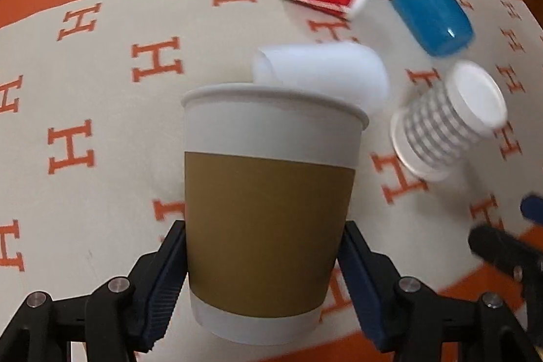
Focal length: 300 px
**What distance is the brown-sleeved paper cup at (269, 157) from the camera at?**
8.4 centimetres

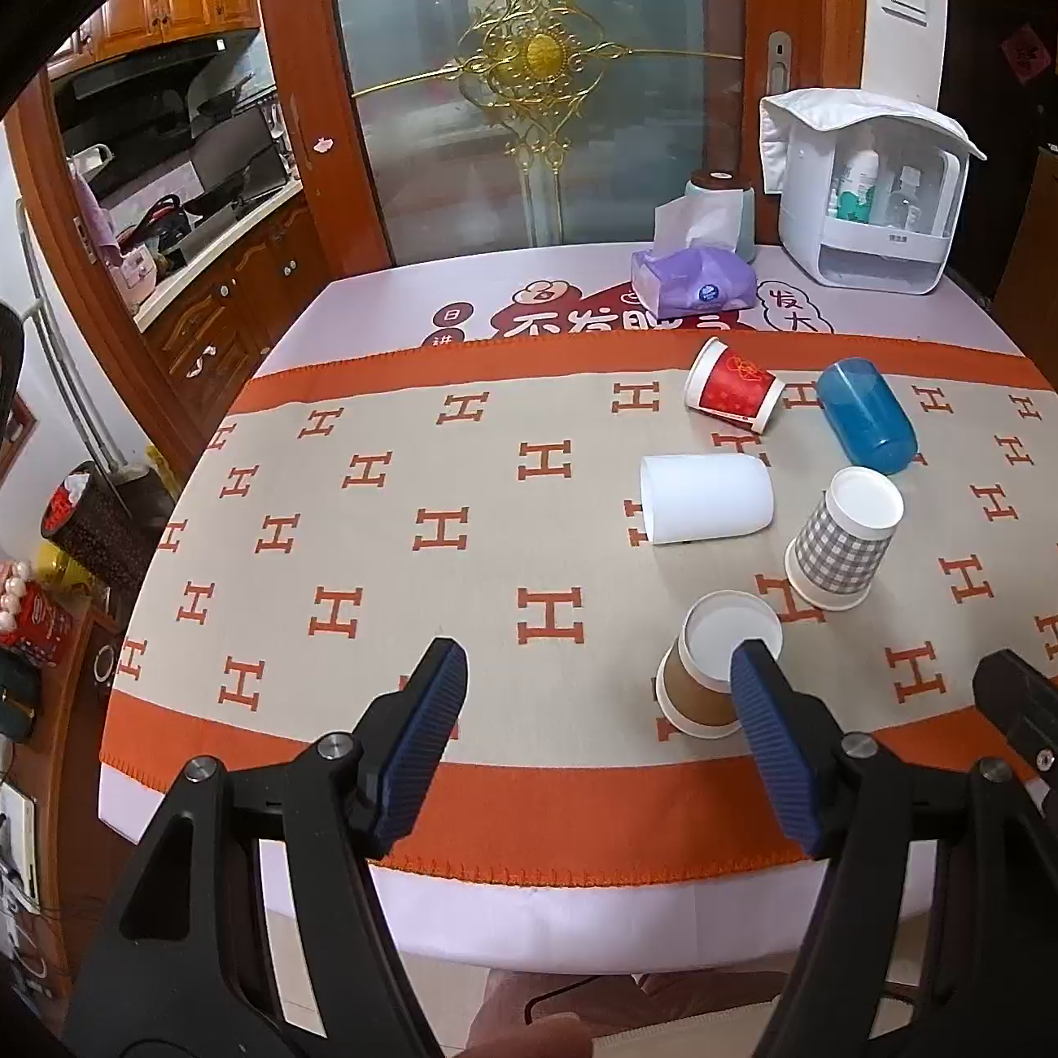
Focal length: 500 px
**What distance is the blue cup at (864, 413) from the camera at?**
40.3 centimetres

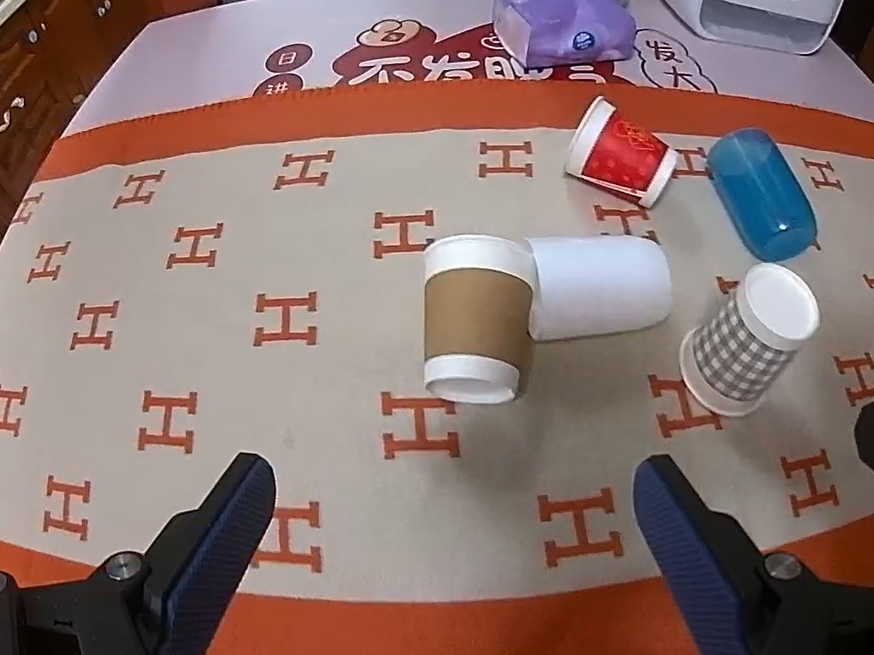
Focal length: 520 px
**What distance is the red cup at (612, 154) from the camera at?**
37.4 centimetres

